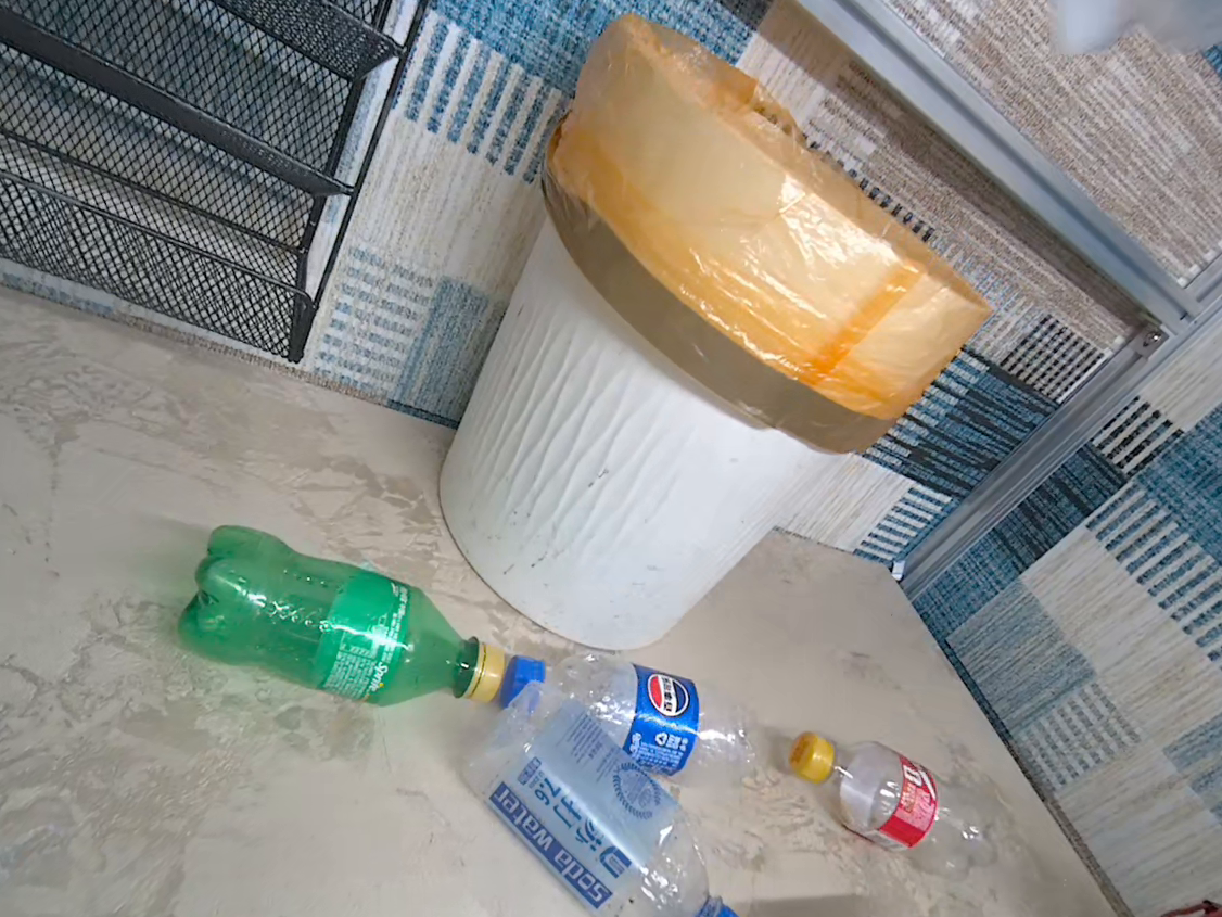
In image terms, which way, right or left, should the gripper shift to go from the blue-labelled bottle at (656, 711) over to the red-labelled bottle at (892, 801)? right
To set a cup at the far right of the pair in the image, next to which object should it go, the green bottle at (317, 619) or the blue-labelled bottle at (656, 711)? the blue-labelled bottle
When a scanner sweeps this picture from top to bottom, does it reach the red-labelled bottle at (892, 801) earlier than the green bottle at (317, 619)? no
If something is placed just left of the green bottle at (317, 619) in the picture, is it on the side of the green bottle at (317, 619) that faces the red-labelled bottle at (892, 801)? no
